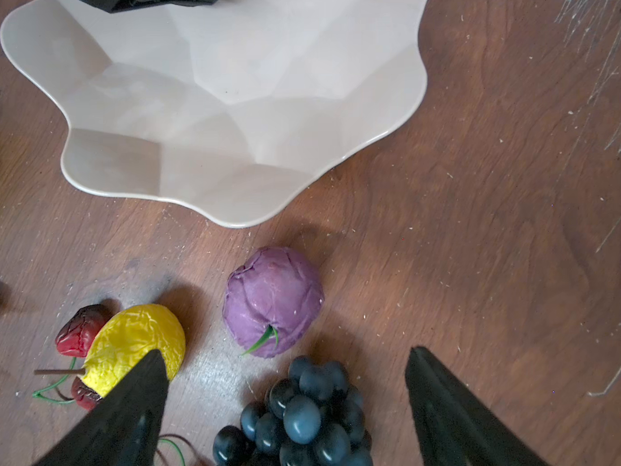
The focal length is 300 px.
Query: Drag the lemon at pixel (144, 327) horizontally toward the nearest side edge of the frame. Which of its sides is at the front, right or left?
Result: Left
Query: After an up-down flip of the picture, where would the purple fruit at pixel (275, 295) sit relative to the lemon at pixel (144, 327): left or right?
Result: Right
